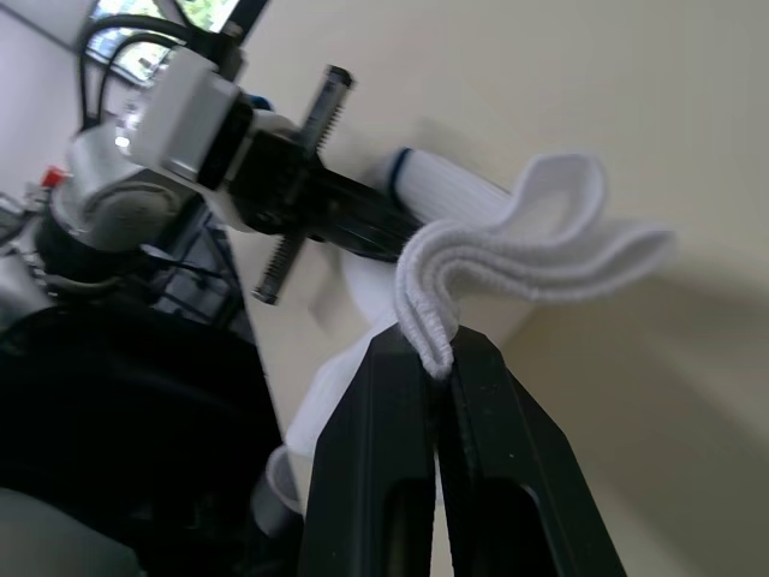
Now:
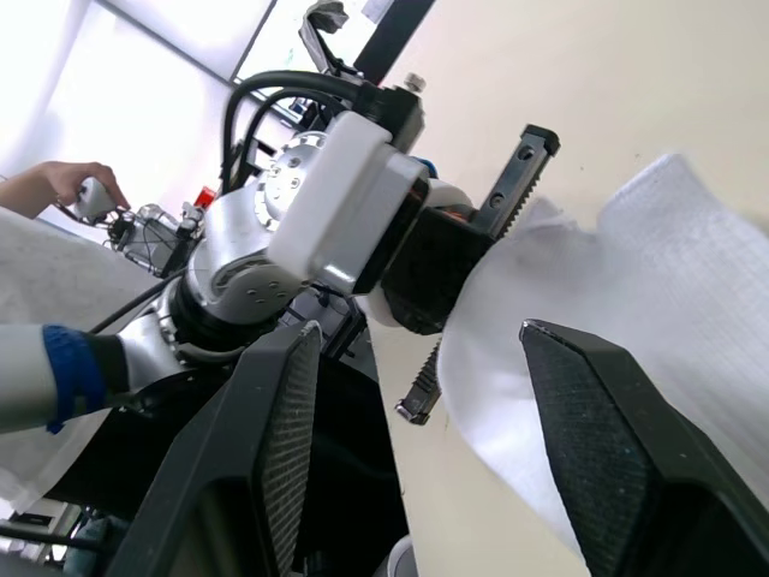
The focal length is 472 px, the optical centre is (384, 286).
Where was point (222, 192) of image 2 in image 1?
[83, 131]
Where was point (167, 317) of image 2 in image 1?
[34, 253]
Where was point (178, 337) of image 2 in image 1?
[47, 270]
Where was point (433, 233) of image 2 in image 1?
[264, 139]
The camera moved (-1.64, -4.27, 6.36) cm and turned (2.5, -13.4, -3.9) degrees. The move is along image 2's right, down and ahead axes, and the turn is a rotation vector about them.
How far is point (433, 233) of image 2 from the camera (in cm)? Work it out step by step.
In image 1: (264, 139)
Lens distortion: small
Corrected for the turn = (264, 139) rotated by (-2.5, 13.4, 3.9) degrees = (387, 161)
Disparity in y = 161 - 233 = -72 px
Pixels from centre = 161 - 286 = -125 px
Depth = (focal length * move down - pixels from centre * move ahead) / disparity = (472 * (-4.27) - (-125) * 6.36) / (-72) = (-2015.44 - (-795)) / (-72) = -1220.44 / (-72) = 17.0 cm
